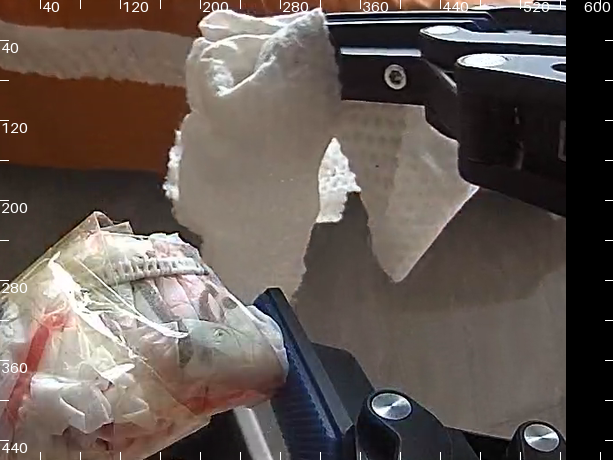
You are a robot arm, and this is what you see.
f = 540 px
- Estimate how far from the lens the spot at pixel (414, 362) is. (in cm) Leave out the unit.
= 102.6
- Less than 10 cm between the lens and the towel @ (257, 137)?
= nope
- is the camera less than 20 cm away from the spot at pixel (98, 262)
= yep
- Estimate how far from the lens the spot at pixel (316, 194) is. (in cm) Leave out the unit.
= 14.4
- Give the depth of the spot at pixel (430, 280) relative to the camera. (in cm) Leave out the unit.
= 114.9
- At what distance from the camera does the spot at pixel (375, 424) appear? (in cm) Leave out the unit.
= 7.9
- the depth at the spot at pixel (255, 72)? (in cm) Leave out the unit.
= 12.6
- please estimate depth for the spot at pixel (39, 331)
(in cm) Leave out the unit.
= 8.3
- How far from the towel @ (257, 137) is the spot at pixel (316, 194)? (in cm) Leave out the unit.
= 2.5
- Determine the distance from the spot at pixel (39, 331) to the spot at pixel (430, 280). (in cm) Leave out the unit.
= 113.0
